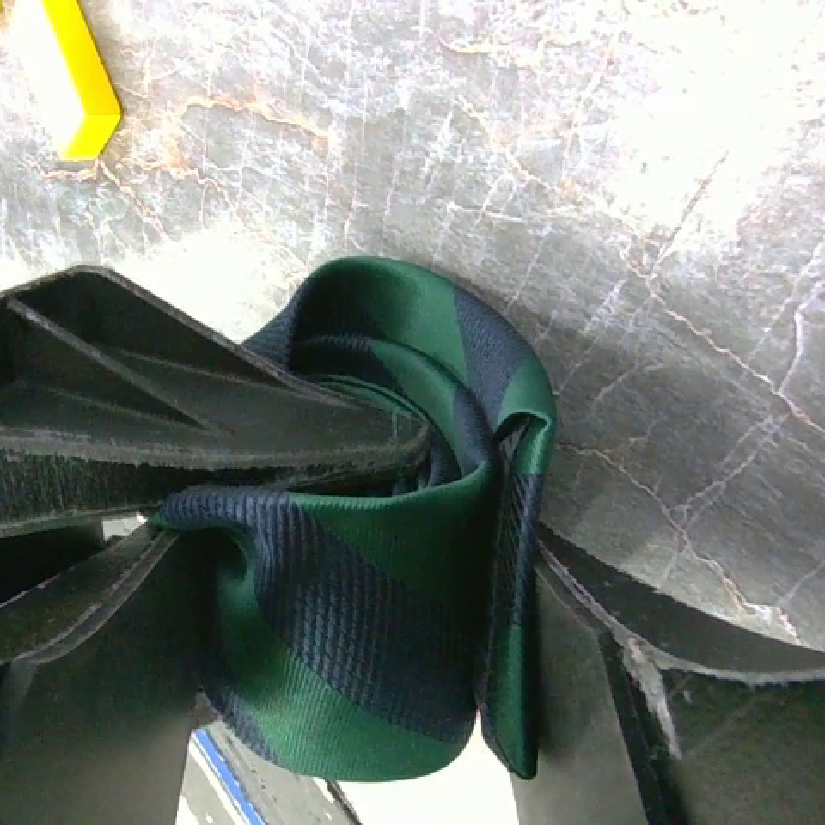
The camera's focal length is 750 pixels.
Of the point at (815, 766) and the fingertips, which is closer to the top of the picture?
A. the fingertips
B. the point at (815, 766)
A
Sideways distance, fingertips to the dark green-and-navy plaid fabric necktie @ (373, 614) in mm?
right 5 mm
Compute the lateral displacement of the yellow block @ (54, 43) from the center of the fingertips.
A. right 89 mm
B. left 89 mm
B
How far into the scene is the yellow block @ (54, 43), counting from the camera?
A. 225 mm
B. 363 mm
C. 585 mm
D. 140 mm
A
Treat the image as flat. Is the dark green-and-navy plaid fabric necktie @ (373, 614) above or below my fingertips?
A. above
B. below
B
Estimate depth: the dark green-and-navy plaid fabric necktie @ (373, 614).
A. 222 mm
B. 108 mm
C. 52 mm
B
